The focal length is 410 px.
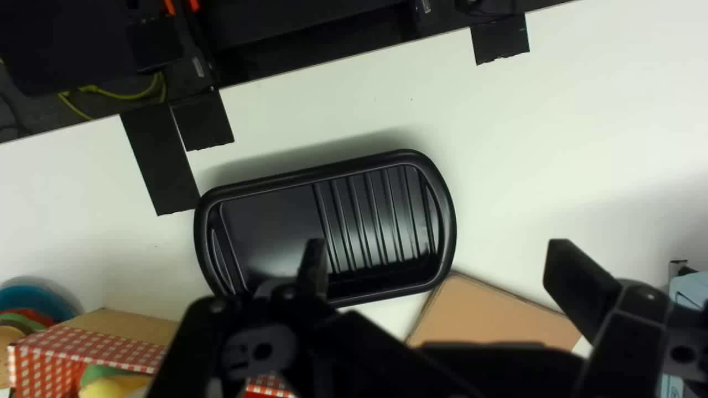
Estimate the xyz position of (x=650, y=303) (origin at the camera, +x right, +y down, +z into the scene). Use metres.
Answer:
(0.079, 0.028, 0.109)

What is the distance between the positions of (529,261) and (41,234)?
1.695ft

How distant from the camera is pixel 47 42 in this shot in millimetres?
393

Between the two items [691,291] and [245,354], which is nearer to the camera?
[245,354]

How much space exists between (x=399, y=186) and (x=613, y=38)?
23.8 centimetres

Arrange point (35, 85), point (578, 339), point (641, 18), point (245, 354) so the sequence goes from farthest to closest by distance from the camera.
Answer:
point (578, 339)
point (35, 85)
point (641, 18)
point (245, 354)

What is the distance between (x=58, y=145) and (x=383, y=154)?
1.033ft

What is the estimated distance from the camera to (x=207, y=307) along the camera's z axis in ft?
0.345

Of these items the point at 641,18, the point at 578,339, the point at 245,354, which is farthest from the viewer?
the point at 578,339

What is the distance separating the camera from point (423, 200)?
413mm

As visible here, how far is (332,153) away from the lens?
0.402 meters

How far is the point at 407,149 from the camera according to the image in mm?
379

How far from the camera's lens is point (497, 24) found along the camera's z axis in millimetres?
369

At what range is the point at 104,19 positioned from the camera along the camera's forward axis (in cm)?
38.6

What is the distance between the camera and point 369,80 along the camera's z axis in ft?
1.253

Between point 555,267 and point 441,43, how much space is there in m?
0.280

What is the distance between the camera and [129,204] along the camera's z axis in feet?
1.359

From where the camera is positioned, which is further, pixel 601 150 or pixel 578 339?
pixel 578 339

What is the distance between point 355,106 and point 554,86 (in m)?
0.190

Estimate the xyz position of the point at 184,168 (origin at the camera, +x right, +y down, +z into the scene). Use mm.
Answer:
(-171, -31, 404)

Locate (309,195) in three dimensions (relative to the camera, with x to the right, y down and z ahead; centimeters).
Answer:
(-4.7, -0.5, 41.0)

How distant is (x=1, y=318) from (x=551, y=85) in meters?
0.594
